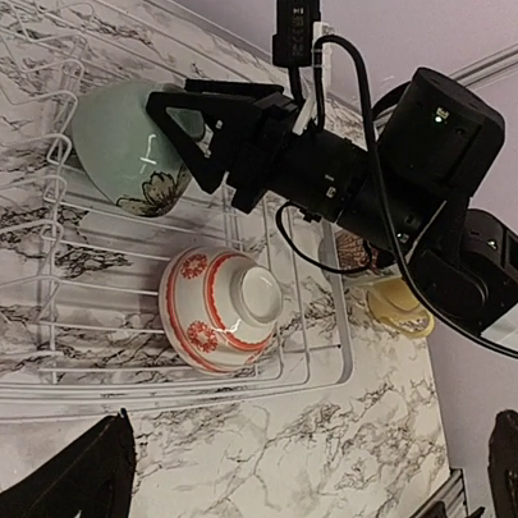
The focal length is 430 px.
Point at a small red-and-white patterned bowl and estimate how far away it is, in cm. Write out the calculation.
Pixel: (219, 299)
Opposite edges: (196, 367), (236, 251)
Size in the image = √((236 - 196)² + (367 - 251)²) = 123 px
Actual size ≈ 9.8 cm
Depth = focal length · actual size / size in the image = 430 · 9.8 / 123 = 34.3 cm
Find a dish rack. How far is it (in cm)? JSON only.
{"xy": [23, 280], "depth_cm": 26.0}
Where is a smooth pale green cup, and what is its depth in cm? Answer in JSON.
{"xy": [125, 154], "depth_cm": 27.5}
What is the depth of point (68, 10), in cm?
35.5
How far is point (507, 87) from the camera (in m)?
0.736
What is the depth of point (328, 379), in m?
0.490
